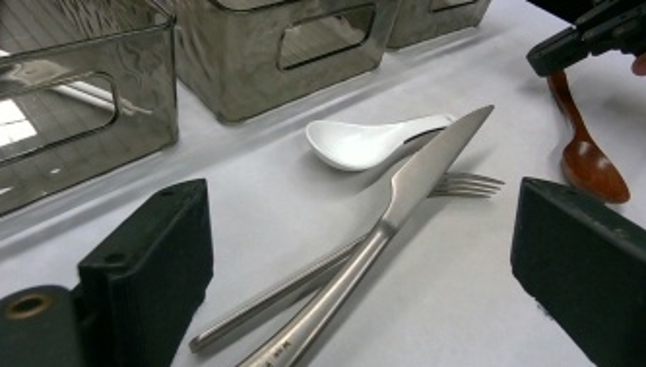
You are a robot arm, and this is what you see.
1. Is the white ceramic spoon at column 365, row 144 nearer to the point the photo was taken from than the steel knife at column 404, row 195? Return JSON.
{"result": false}
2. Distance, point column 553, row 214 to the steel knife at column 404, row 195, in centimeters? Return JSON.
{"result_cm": 13.5}
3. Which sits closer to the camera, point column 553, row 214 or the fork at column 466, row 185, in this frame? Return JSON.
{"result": "point column 553, row 214"}
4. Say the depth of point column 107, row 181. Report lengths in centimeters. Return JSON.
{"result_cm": 21.8}
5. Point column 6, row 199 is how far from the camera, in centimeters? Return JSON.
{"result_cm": 18.8}
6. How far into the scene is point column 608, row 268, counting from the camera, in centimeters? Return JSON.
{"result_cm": 7.3}
